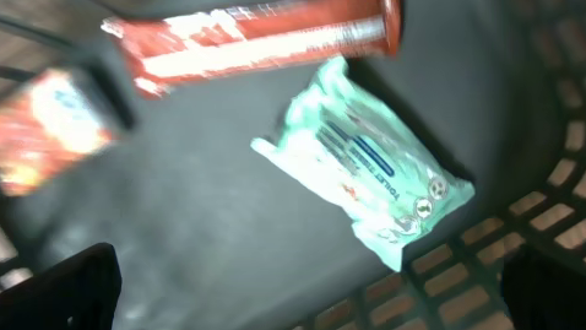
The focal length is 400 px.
From the hand camera, give the packet at column 218, row 43's vertical offset from the gripper centerline. Give it in centimetres. Count down as positive.
=> -0.9
Advance the TCP 31 cm along its approach direction: would it remain short of the packet at column 218, row 43? (yes/no)
=> No.
